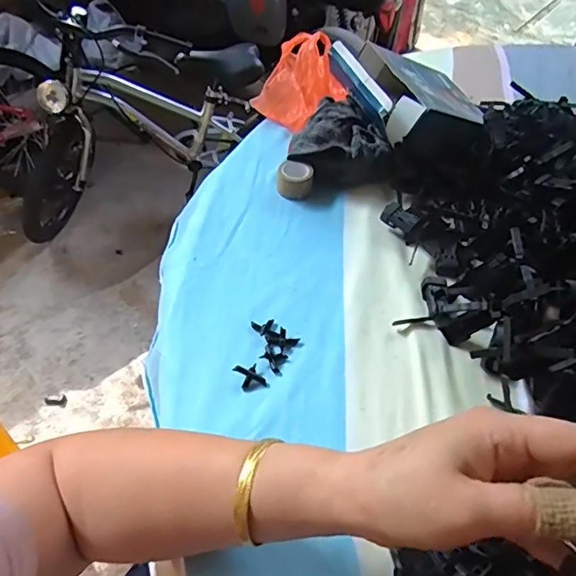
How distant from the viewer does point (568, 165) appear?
533 mm

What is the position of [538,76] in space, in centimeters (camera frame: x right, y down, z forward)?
(39.3, -33.2, 79.9)

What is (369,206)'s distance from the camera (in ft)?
1.77

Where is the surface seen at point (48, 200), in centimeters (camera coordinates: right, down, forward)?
(-81.9, -29.9, 174.2)

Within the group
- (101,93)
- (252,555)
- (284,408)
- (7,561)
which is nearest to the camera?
(7,561)

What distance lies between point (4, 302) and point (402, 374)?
1467 millimetres

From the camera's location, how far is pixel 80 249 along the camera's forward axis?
5.600ft

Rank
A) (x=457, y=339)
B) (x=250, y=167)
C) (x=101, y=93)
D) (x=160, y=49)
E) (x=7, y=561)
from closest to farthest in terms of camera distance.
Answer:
1. (x=7, y=561)
2. (x=457, y=339)
3. (x=250, y=167)
4. (x=160, y=49)
5. (x=101, y=93)

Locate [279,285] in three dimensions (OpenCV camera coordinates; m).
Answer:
(-0.007, -0.002, 0.462)

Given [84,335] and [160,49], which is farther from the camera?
[84,335]

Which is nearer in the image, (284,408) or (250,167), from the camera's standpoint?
(284,408)

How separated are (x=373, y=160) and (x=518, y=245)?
6.89 inches

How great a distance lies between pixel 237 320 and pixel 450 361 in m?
0.18

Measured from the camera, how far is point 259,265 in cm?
47.8

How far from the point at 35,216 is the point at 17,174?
368mm

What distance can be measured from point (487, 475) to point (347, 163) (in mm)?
377

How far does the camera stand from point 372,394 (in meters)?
0.39

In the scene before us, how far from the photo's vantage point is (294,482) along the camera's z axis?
24.8 cm

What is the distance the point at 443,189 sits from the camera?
0.52 metres

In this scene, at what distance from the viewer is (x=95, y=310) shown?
149.9cm

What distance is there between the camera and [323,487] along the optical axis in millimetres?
238

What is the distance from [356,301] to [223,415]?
15.4 centimetres
